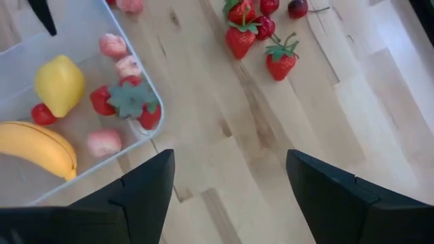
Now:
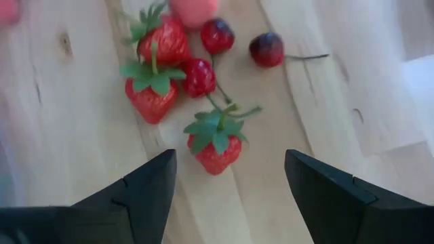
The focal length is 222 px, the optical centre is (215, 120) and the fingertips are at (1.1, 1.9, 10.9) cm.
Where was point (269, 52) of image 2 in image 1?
[301, 7]
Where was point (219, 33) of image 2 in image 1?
[272, 0]
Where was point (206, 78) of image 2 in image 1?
[270, 25]
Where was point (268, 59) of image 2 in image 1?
[301, 12]
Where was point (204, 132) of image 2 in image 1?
[277, 51]
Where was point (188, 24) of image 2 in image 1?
out of view
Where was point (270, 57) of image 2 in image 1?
[302, 10]
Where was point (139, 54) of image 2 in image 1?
[228, 17]
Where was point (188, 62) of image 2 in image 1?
[257, 18]
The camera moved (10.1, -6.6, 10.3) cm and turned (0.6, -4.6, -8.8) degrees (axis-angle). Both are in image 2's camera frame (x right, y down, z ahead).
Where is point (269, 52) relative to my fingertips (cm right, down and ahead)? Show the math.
Same point in image 1: (301, 7)
Lens distortion: small
Without the rotation = (301, 7) rotated by (-0.6, 4.6, 8.8) degrees = (339, 22)
Shift in x = 339 - 269 = 70 px
Pixels from centre = 339 - 215 = 124 px
Depth = (focal length * move right - pixels from centre * move ahead) / shift = (222 * 10.1 - 124 * 10.3) / 70 = (2242.2 - 1277.2) / 70 = 965 / 70 = 13.8 cm
Right of the camera = (x - centre x) * depth / focal length = (269 - 215) * 13.8 / 222 = 3.4 cm
Down from the camera = (y - centre y) * depth / focal length = (52 - 120) * 13.8 / 222 = -4.2 cm
From the fingertips = (right, down, depth) - fingertips = (3.4, -4.2, 13.8) - (1.1, 1.9, 10.9) = (2.3, -6.1, 2.9) cm
If I closed now, would that point be between the fingertips? no
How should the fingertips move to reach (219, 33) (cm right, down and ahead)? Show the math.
Same point in image 1: (272, 0)
Lens distortion: small
Without the rotation = (272, 0) rotated by (-0.6, 4.6, 8.8) degrees = (309, 11)
Shift in x = 309 - 219 = 90 px
Pixels from centre = 309 - 215 = 94 px
Depth = (focal length * move right - pixels from centre * move ahead) / shift = (222 * 10.1 - 94 * 10.3) / 90 = (2242.2 - 968.2) / 90 = 1274 / 90 = 14.2 cm
Right of the camera = (x - centre x) * depth / focal length = (219 - 215) * 14.2 / 222 = 0.3 cm
Down from the camera = (y - centre y) * depth / focal length = (33 - 120) * 14.2 / 222 = -5.6 cm
From the fingertips = (right, down, depth) - fingertips = (0.3, -5.6, 14.2) - (1.1, 1.9, 10.9) = (-0.8, -7.5, 3.3) cm
If I closed now, would that point be between the fingertips? no
